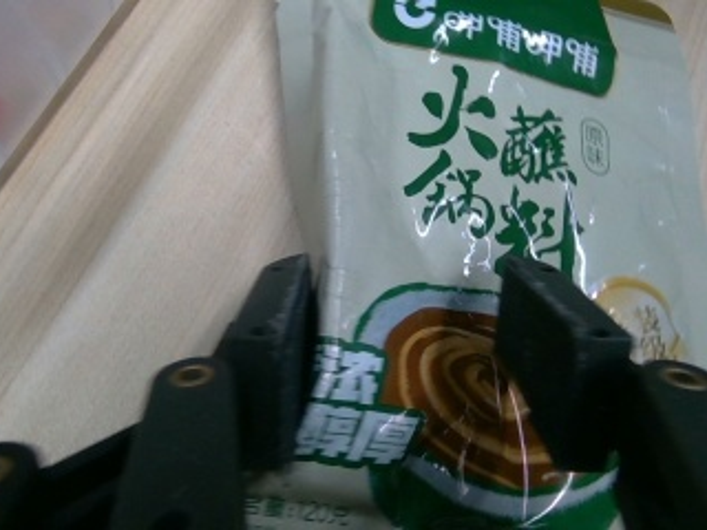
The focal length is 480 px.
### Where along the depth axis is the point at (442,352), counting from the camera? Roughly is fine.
It's roughly 0.09 metres from the lens.

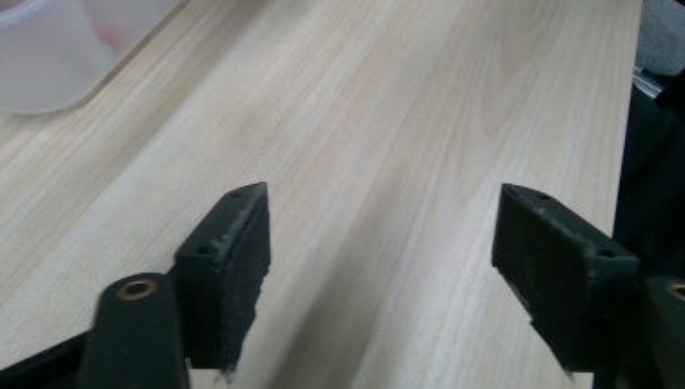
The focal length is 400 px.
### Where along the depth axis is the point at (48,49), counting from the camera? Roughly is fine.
It's roughly 0.12 metres from the lens.

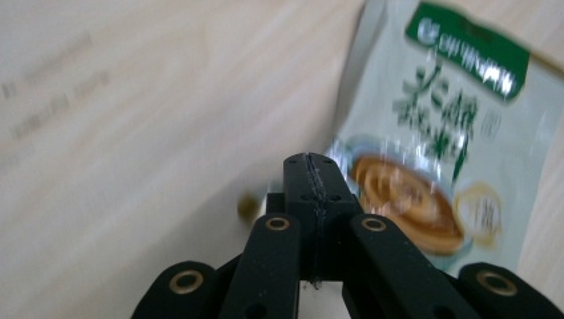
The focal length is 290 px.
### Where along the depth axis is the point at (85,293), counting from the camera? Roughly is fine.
It's roughly 0.12 metres from the lens.

